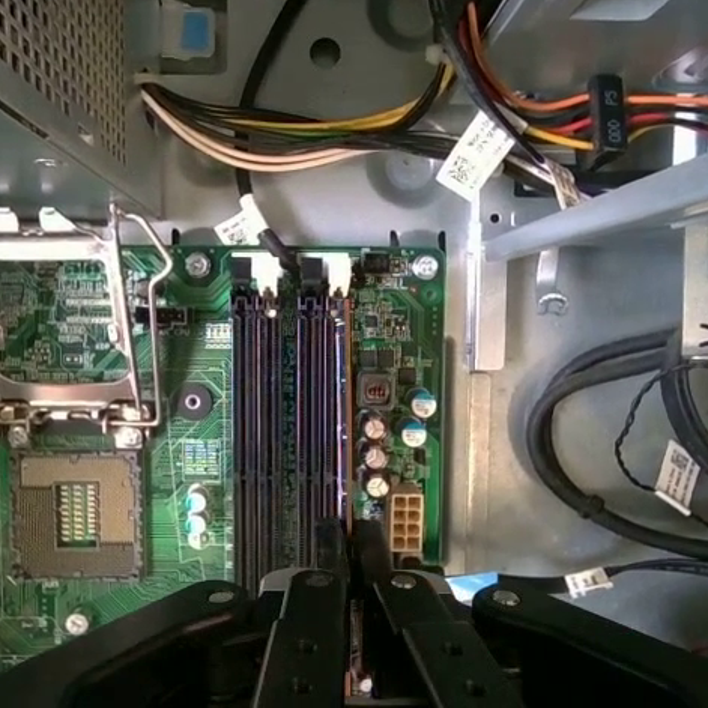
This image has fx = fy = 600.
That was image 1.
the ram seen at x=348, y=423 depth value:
18.4 cm
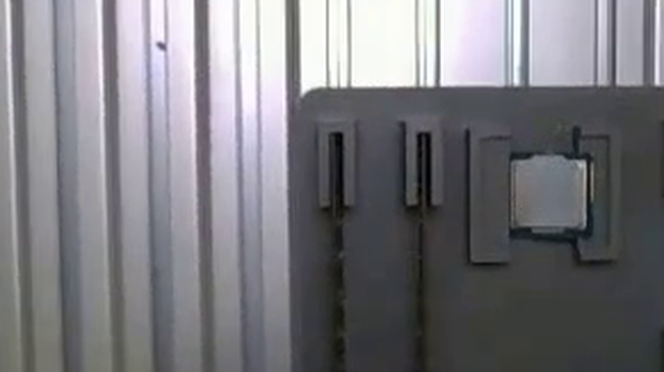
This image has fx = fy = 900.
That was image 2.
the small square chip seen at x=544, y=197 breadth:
3.4 cm
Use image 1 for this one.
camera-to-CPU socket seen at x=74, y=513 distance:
19.2 cm
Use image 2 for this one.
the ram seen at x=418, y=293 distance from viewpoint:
39.2 cm
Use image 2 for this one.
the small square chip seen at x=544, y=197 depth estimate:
38.6 cm
